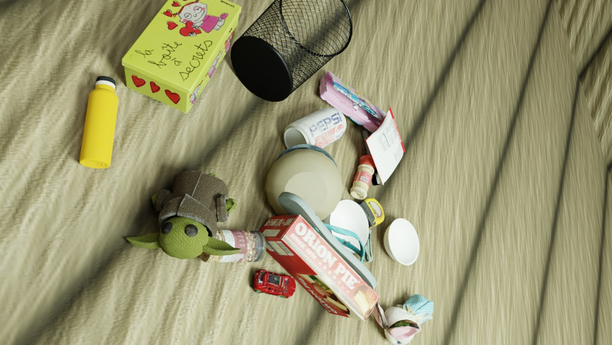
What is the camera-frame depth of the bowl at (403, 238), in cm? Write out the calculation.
Edge pixels: (402, 218), (402, 264)
Physical size across the view ≈ 11.1 cm
Size in the image = 264 - 218 = 46 px
Focal length ≈ 440 px
Depth = focal length × physical size / size in the image = 440 × 11.1 / 46 = 106.2 cm
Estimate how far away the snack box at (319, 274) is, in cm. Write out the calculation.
Edge pixels: (269, 218), (368, 317)
Physical size across the view ≈ 26.3 cm
Size in the image = √((368 - 269)² + (317 - 218)²) = 140 px
Depth = focal length × physical size / size in the image = 440 × 26.3 / 140 = 82.7 cm
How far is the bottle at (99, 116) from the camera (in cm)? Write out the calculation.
Edge pixels: (106, 76), (93, 168)
Physical size across the view ≈ 14.5 cm
Size in the image = √((106 - 93)² + (168 - 76)²) = 93 px
Depth = focal length × physical size / size in the image = 440 × 14.5 / 93 = 68.6 cm
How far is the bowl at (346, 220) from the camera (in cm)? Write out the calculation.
Edge pixels: (329, 215), (368, 237)
Physical size across the view ≈ 9.4 cm
Size in the image = √((368 - 329)² + (237 - 215)²) = 45 px
Depth = focal length × physical size / size in the image = 440 × 9.4 / 45 = 91.9 cm
